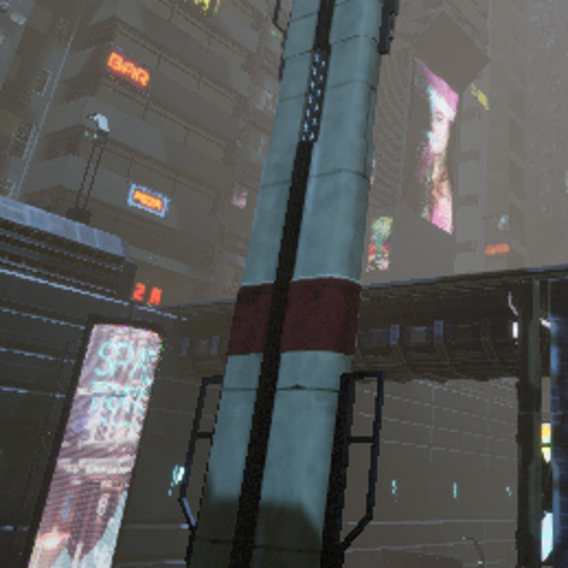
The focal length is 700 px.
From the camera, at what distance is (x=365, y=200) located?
1162cm

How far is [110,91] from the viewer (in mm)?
35346

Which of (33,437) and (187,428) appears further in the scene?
(187,428)

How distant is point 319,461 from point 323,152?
15.8 feet

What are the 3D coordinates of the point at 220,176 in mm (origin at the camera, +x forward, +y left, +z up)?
(39732, 3288, 6074)

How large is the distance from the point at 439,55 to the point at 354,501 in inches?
1676

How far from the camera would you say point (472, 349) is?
17.9 metres

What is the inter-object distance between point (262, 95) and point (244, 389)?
1494 inches

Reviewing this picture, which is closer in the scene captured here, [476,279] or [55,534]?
[476,279]

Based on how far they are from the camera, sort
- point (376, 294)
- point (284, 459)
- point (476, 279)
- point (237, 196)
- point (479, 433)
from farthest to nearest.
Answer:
point (237, 196)
point (479, 433)
point (376, 294)
point (476, 279)
point (284, 459)

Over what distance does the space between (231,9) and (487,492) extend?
31176 millimetres

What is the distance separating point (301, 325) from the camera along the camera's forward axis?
36.7ft

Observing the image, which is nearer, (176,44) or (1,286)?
(1,286)

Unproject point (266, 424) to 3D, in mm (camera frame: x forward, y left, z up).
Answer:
(11153, 134, -1920)

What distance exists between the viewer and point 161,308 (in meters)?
24.6

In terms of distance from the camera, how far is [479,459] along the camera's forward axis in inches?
1544

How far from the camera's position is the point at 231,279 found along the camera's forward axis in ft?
149

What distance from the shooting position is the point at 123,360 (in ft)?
77.5

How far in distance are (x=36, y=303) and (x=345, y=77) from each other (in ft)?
41.8

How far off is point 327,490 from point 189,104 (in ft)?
102

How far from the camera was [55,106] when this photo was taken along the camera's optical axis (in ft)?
119

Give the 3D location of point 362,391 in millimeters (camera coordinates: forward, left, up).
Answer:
(32112, -3651, -4441)

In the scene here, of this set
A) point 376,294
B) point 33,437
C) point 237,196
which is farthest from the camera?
point 237,196
